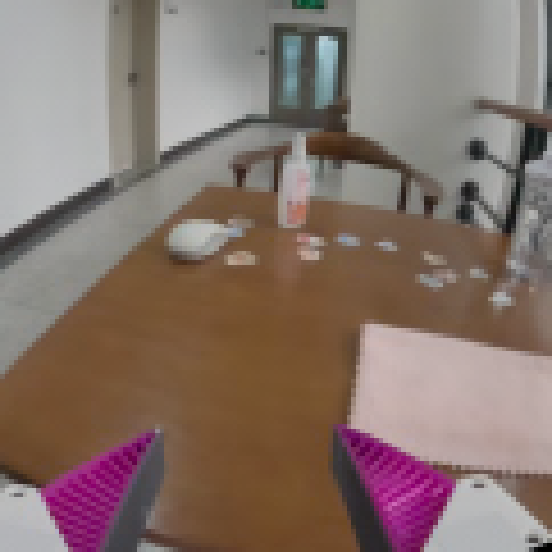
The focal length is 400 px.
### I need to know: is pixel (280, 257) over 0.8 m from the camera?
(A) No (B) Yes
(A)

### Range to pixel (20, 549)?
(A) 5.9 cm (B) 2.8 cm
(A)

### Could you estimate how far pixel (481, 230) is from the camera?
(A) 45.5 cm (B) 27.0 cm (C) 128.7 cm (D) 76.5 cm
(D)

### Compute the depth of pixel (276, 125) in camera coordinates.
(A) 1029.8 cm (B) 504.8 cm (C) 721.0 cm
(C)

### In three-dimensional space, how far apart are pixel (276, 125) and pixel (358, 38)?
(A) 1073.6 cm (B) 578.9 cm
(B)

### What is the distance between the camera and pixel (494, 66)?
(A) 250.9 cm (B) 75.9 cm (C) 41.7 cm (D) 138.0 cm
(D)

